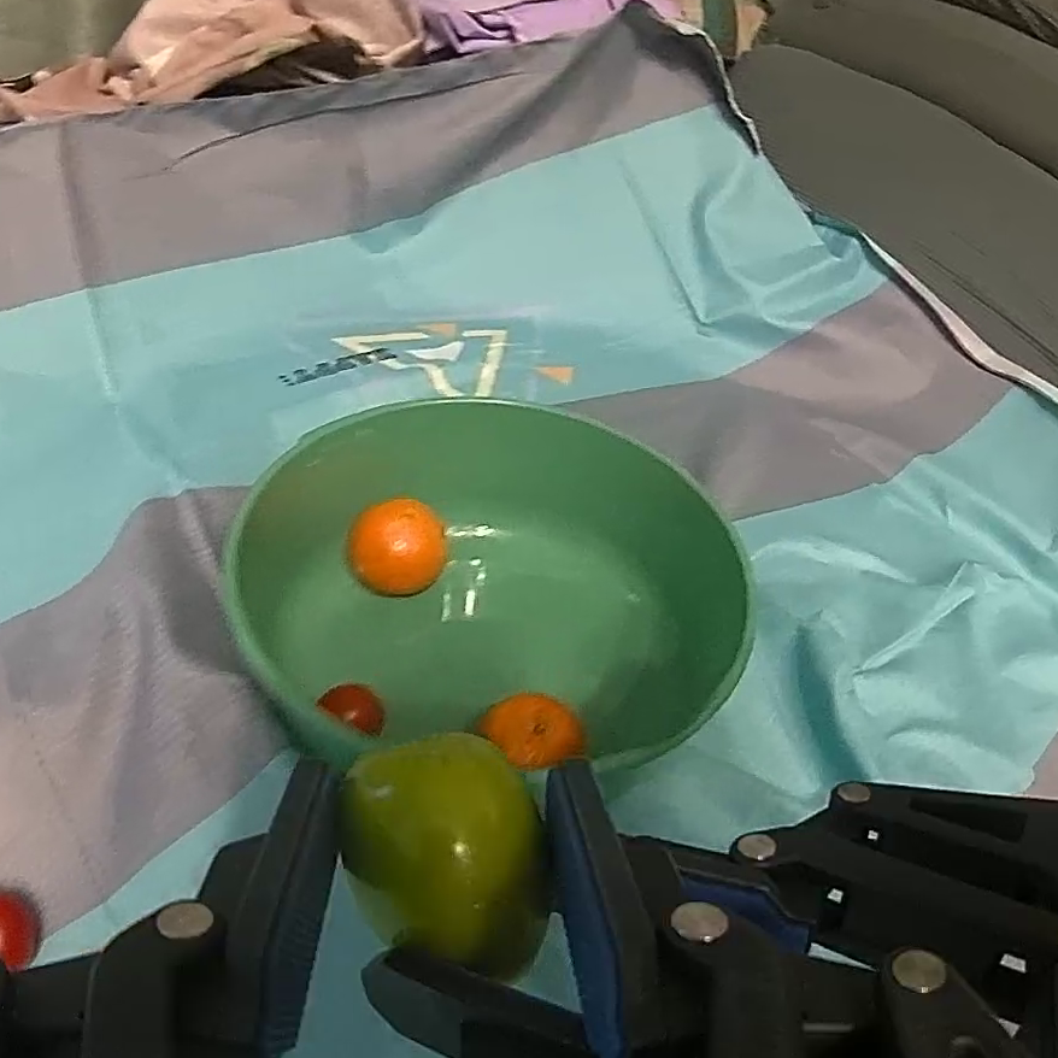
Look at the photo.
How wide is the orange at 399,545, for grasping purposes, in cm? 4.7
checking depth order, the green fruit at 439,822 or the green bowl at 593,583 nearer the camera? green fruit
